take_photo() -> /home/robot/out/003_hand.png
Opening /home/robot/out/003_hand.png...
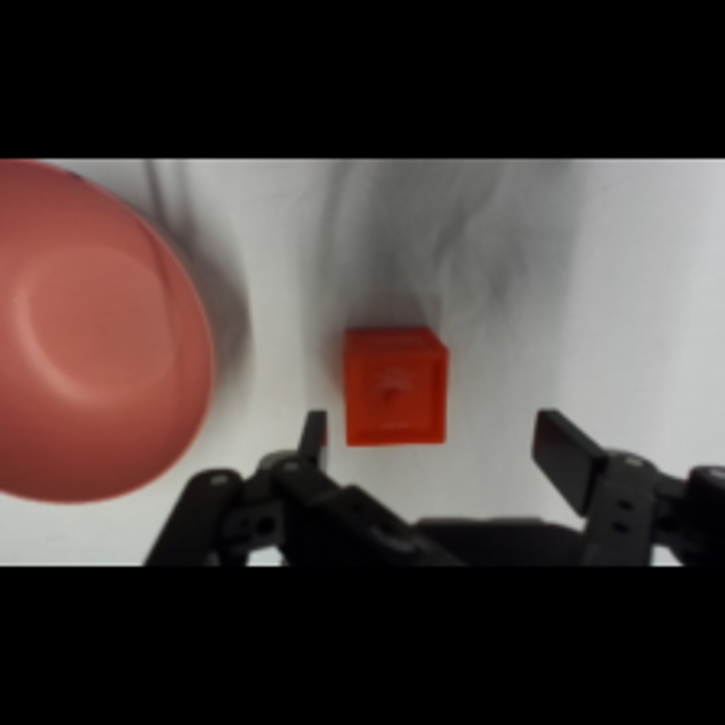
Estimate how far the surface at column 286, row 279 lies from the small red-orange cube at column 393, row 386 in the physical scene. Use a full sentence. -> A straight line from the small red-orange cube at column 393, row 386 to the surface at column 286, row 279 would be 94 mm long.
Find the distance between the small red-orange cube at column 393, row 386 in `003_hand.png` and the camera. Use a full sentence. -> The small red-orange cube at column 393, row 386 in `003_hand.png` appears at a camera distance of 205 mm.
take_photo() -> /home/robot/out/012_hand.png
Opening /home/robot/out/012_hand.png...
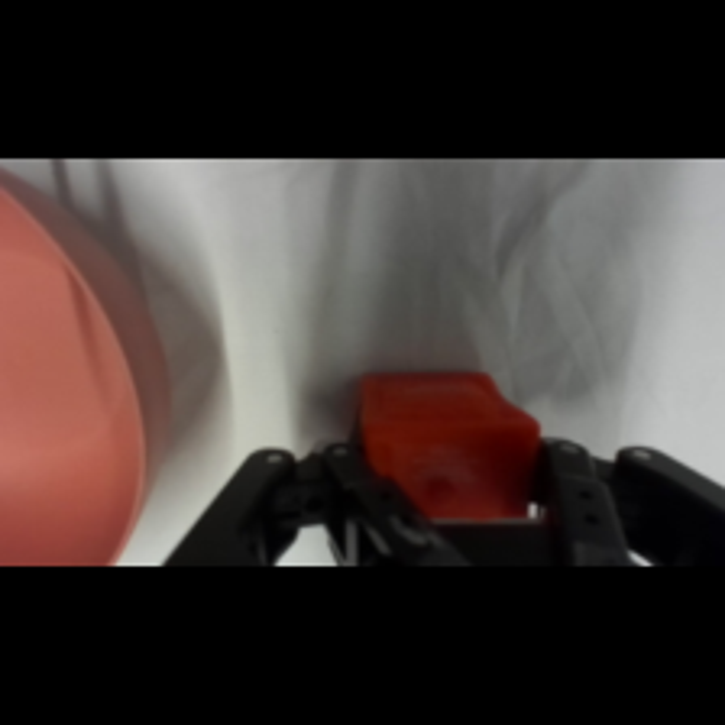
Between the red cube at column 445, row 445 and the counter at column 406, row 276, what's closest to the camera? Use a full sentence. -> Between the counter at column 406, row 276 and the red cube at column 445, row 445, the nearer to the camera turns out to be the red cube.
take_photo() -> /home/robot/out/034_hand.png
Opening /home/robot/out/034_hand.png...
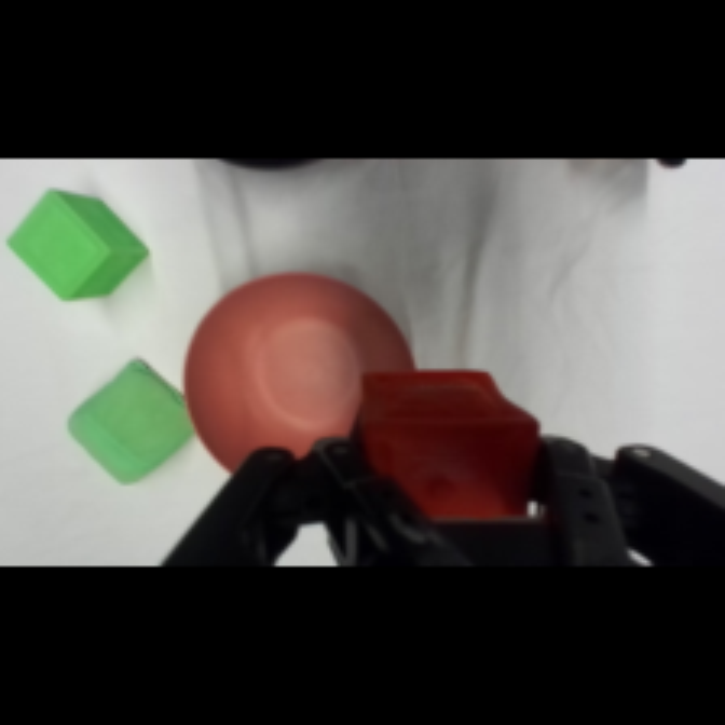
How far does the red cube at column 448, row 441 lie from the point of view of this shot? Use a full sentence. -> From the viewpoint of this photo, the red cube at column 448, row 441 is 116 mm away.
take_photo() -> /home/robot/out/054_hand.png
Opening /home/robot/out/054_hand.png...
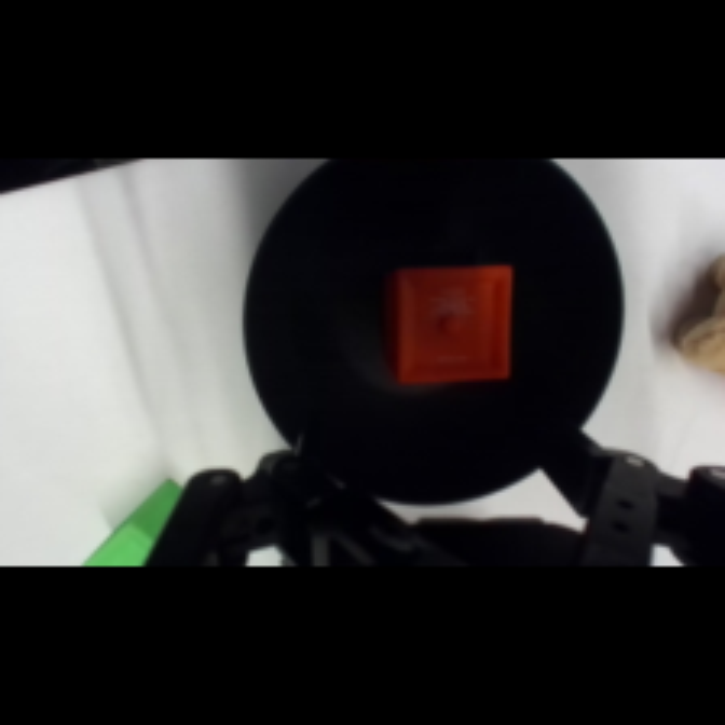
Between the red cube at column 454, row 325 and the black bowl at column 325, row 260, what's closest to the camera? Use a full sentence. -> In this photo, of the red cube at column 454, row 325 and the black bowl at column 325, row 260, the one closer to the camera is the red cube.
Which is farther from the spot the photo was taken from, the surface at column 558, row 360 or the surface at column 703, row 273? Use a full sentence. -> Measured from the camera, the farther of the surface at column 558, row 360 and the surface at column 703, row 273 is the surface at column 703, row 273.
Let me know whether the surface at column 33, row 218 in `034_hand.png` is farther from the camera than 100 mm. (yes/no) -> yes
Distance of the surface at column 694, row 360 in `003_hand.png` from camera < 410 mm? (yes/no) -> yes
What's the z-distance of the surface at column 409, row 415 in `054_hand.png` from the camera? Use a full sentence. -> Measured from the camera, the surface at column 409, row 415 in `054_hand.png` is 239 mm away.
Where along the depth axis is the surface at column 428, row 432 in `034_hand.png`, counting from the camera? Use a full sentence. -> The surface at column 428, row 432 in `034_hand.png` lies at roughly 115 mm from the camera.
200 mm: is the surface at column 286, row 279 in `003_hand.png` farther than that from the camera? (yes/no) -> yes
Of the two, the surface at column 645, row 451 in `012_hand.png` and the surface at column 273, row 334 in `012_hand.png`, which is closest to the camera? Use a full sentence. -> The nearer to the camera, of the surface at column 645, row 451 in `012_hand.png` and the surface at column 273, row 334 in `012_hand.png`, is the surface at column 645, row 451 in `012_hand.png`.
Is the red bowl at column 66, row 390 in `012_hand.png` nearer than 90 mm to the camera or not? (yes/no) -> no
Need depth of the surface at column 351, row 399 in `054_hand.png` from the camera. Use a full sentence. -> Looking through the camera, the surface at column 351, row 399 in `054_hand.png` is about 235 mm away.
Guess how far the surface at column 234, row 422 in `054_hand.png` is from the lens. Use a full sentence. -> Looking through the camera, the surface at column 234, row 422 in `054_hand.png` is about 245 mm away.
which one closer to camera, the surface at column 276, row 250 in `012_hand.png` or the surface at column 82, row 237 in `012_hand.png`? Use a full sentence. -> Between the surface at column 276, row 250 in `012_hand.png` and the surface at column 82, row 237 in `012_hand.png`, the one more in the foreground is the surface at column 82, row 237 in `012_hand.png`.
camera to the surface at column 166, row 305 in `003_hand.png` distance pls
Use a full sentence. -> The surface at column 166, row 305 in `003_hand.png` is at a depth of 238 mm.
